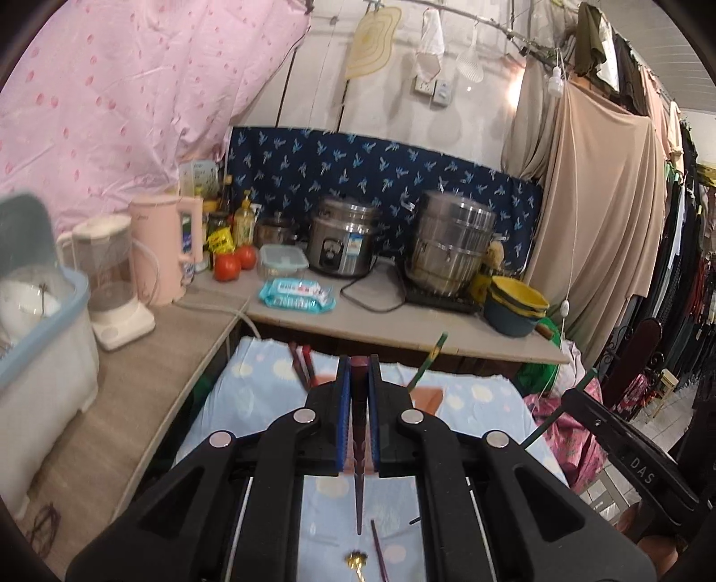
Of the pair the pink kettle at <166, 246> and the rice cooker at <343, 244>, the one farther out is the rice cooker.
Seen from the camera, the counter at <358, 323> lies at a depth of 725mm.
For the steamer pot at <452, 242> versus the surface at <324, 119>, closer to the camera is the steamer pot at <452, 242>.
